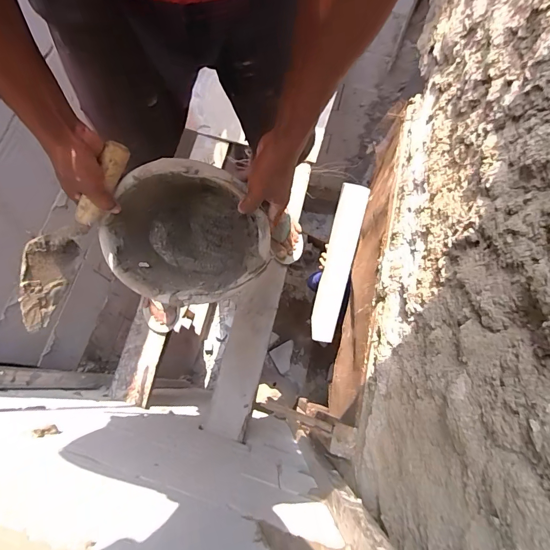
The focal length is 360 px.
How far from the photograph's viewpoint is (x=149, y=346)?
105.6 cm

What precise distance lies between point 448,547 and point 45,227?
3.159 feet

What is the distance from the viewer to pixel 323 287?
57.48 inches

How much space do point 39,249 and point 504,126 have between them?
2.253 feet

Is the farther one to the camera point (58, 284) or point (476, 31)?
point (476, 31)

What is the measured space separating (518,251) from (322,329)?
1070 millimetres

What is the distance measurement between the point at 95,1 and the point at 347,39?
1.096 feet

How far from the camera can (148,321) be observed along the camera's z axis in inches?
41.54

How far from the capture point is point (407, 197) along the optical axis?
0.839 meters

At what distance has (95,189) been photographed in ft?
1.655

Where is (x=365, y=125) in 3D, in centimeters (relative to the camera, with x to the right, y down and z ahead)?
(55.7, -91.5, 221.7)

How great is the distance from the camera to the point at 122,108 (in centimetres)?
55.7

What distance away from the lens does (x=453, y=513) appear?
1.259ft

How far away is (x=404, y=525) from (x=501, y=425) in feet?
0.787

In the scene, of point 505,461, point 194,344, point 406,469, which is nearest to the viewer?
point 505,461

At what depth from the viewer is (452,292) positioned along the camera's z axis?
52.2 centimetres

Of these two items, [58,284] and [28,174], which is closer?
[58,284]

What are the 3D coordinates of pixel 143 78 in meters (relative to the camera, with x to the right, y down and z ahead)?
(-0.194, -0.291, 0.534)

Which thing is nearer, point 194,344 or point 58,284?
point 58,284

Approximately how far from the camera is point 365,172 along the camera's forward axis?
7.954 feet

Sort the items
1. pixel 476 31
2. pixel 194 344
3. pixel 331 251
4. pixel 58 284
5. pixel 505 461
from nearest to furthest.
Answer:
pixel 505 461 < pixel 58 284 < pixel 476 31 < pixel 331 251 < pixel 194 344

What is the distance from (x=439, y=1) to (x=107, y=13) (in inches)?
36.44

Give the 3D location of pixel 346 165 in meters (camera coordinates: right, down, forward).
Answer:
(0.465, -0.715, 2.355)
